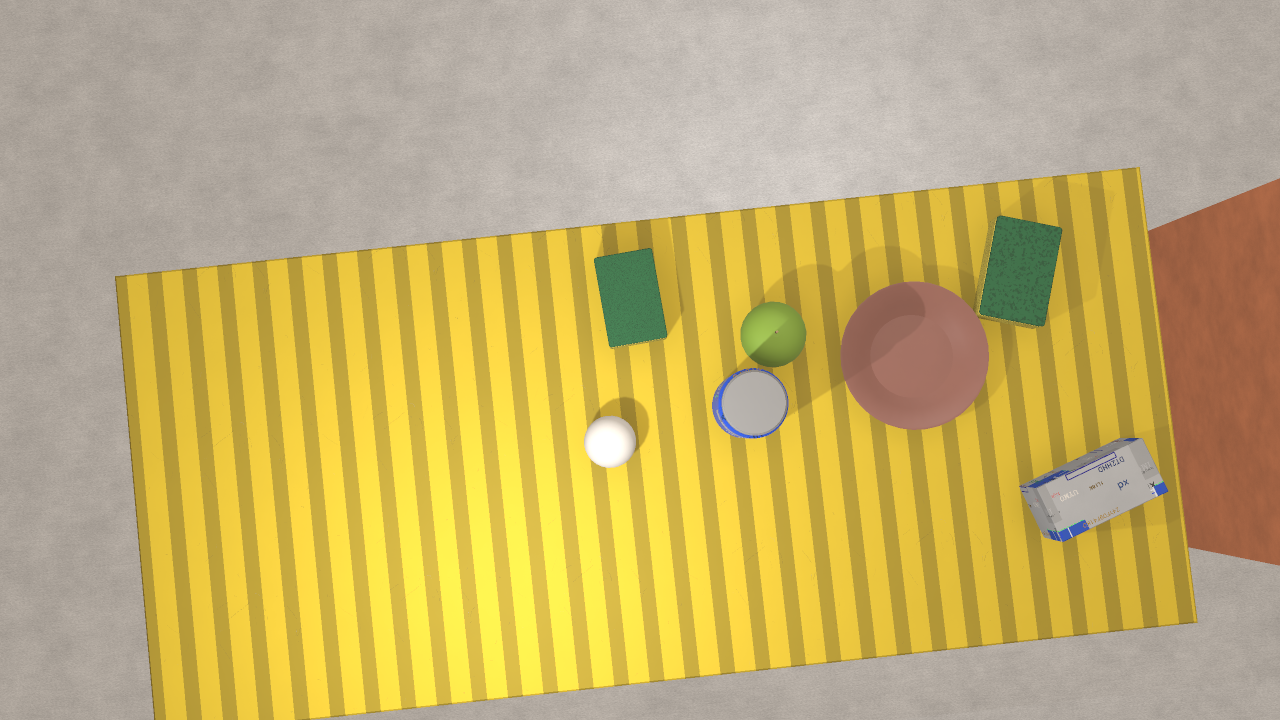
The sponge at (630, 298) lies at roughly 1.6 meters from the camera.
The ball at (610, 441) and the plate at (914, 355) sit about 0.4 meters from each other.
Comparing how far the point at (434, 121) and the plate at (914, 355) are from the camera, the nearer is the plate at (914, 355).
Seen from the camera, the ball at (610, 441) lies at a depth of 1.5 meters.
